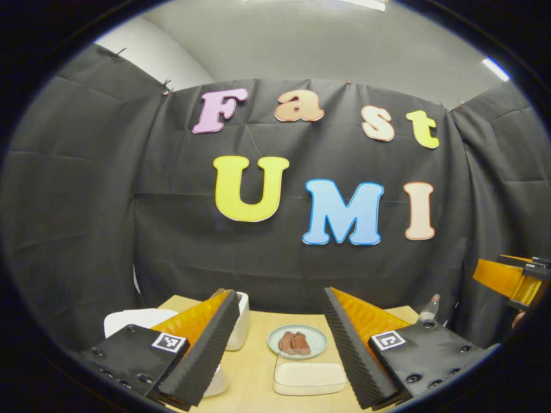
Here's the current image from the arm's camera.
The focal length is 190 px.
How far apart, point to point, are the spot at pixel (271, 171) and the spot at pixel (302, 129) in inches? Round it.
~12in
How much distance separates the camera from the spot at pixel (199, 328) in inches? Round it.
~3in
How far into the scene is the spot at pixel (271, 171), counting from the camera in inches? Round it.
~35in
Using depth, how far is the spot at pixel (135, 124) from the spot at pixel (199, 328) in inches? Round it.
~53in
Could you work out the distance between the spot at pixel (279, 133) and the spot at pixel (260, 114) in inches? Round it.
~8in
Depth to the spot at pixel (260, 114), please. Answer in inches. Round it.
~37in
